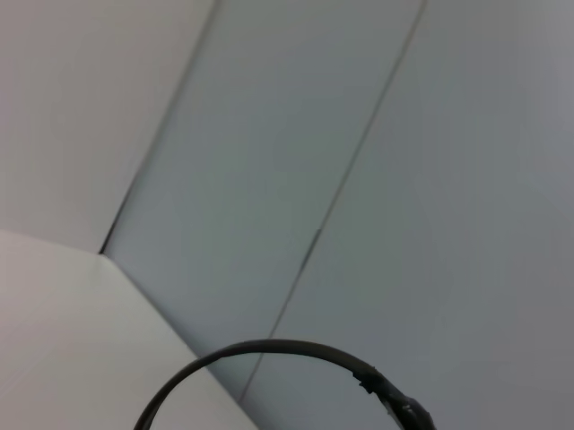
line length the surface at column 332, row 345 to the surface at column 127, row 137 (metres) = 0.47
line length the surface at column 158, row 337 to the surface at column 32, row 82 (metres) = 0.36
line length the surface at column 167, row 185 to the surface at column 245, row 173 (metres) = 0.17
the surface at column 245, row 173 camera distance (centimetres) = 68
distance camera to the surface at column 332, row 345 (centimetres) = 52
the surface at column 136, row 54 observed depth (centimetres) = 77
